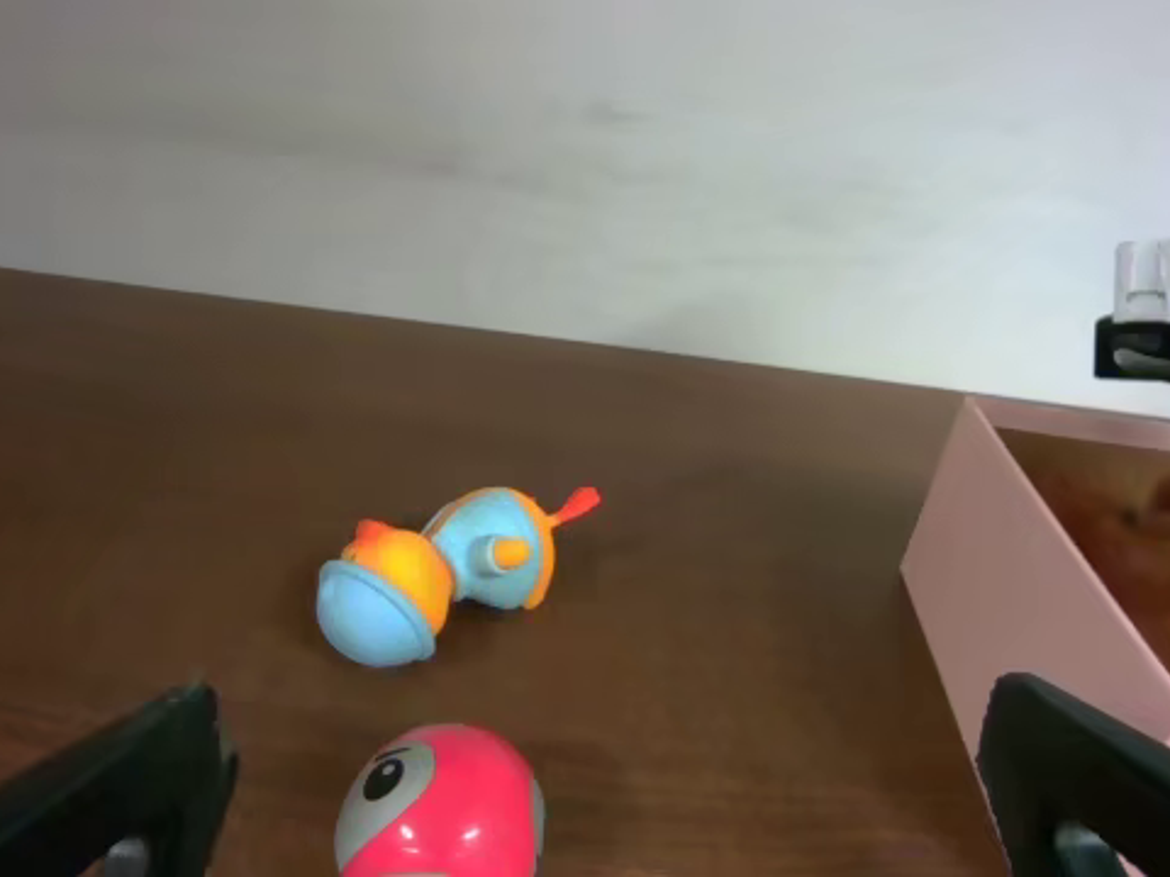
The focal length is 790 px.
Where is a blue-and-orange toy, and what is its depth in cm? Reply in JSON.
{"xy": [478, 559], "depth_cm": 32.9}
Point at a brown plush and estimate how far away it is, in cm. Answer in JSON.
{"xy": [1161, 556], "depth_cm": 36.1}
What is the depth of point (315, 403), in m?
0.501
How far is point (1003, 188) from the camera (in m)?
0.557
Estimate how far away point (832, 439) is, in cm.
53.5
